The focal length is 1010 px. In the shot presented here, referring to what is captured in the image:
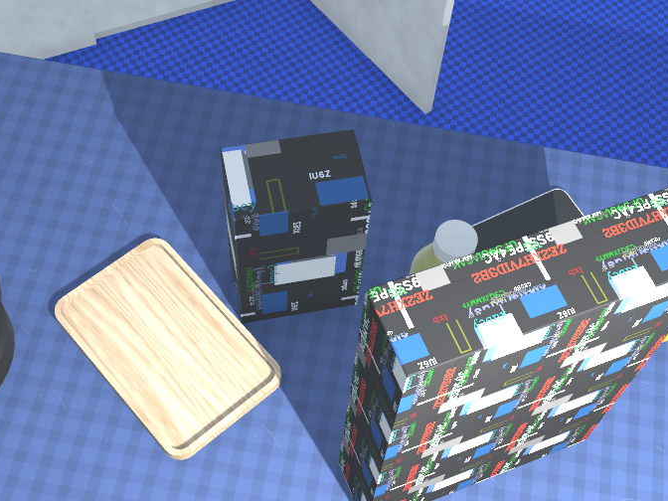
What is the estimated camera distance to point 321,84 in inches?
72.78

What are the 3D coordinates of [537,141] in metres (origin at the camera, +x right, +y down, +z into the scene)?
(0.362, -0.194, 1.808)

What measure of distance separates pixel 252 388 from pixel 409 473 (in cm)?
18.4

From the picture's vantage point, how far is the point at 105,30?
6.133 feet

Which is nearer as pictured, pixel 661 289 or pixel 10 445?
pixel 661 289

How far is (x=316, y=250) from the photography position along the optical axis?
2.543ft

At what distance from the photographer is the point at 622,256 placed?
1.841 feet

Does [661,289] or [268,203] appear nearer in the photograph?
[661,289]

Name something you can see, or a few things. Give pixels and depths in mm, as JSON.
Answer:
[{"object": "box", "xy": [514, 347], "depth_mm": 546}, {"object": "tray", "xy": [168, 347], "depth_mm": 841}]

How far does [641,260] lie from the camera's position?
56.0 cm

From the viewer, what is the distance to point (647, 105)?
73.21 inches

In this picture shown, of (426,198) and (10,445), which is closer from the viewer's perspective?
(10,445)

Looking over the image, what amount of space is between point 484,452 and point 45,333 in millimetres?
376

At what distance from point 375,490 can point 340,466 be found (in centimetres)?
10.8

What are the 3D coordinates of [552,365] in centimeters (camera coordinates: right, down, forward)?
(13.0, 6.8, 60.3)

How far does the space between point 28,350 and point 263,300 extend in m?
0.199

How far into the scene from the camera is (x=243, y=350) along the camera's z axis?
0.843 metres

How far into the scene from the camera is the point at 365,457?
2.267ft
